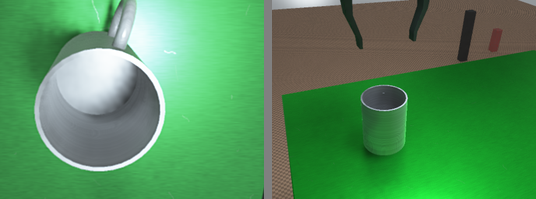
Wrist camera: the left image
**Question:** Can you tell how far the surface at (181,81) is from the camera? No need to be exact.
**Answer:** 33 centimetres, roughly.

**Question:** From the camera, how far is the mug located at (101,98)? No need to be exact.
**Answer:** Roughly 31 centimetres.

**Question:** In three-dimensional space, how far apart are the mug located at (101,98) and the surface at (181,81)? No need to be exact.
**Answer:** It comes to 9 centimetres.

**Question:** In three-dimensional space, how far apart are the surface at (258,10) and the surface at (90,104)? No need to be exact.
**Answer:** Roughly 19 centimetres in a straight line.

